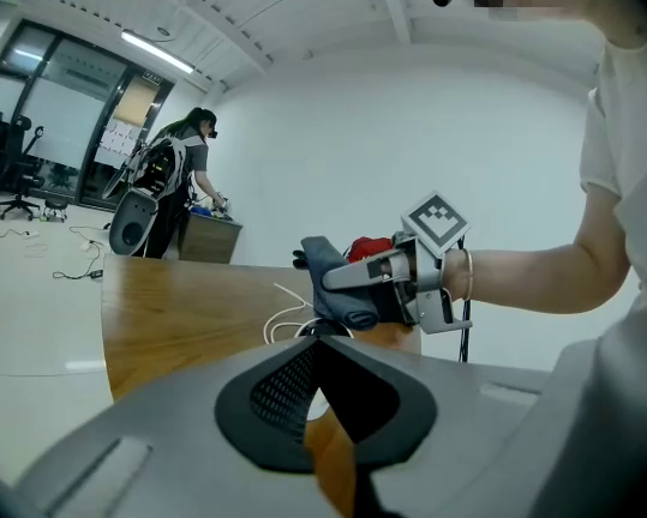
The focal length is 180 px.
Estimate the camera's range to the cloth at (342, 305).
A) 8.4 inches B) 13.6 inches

A)

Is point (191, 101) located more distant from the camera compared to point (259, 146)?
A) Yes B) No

A)

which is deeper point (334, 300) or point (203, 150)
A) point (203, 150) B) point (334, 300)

A)

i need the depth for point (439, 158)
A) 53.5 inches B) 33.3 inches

B)

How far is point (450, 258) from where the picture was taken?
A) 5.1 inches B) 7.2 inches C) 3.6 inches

B)

